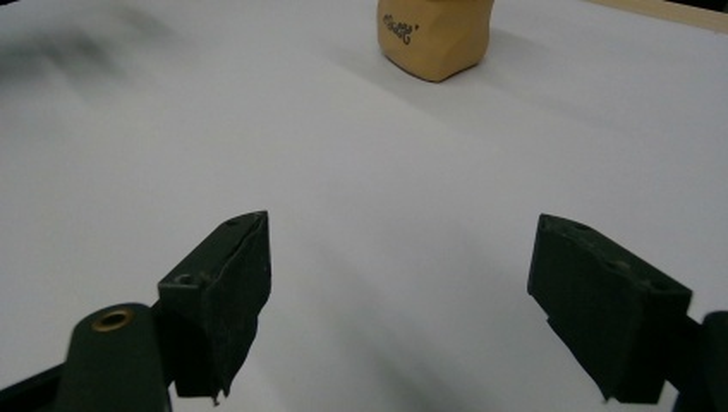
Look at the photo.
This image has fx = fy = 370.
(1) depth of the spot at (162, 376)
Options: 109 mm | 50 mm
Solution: 50 mm
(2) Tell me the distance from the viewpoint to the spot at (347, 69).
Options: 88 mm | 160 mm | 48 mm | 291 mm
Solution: 291 mm
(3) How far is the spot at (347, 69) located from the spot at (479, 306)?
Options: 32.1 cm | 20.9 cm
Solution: 20.9 cm
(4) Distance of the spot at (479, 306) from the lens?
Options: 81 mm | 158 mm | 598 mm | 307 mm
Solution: 158 mm
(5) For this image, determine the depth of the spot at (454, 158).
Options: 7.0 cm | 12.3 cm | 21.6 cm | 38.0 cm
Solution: 21.6 cm
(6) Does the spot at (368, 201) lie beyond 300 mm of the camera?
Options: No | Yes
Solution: No
